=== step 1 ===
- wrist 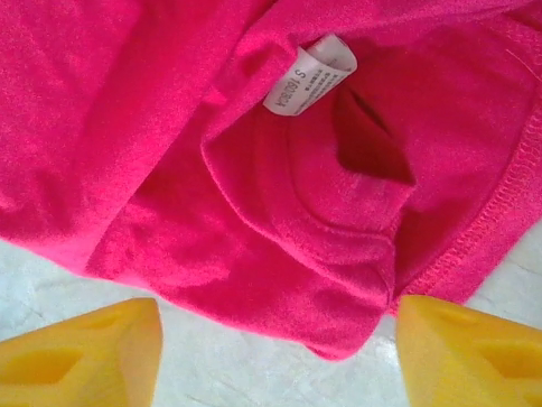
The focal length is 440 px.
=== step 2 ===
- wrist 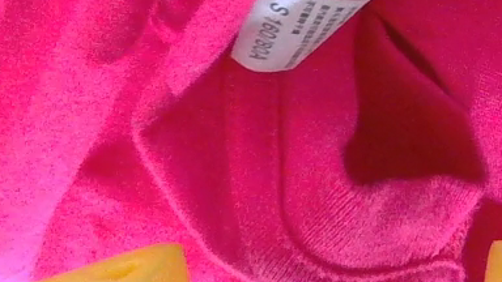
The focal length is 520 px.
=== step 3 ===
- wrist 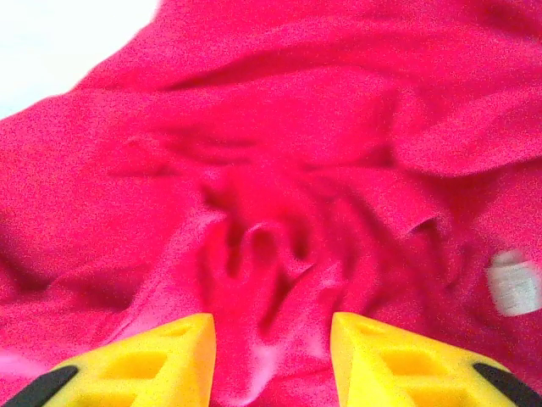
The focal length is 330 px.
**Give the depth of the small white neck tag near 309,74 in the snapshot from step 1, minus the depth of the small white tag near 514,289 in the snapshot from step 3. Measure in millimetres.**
-26 mm

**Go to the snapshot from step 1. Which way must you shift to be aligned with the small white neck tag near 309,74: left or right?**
Right

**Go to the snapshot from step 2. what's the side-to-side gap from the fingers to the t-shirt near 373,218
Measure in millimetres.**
Right 6 mm

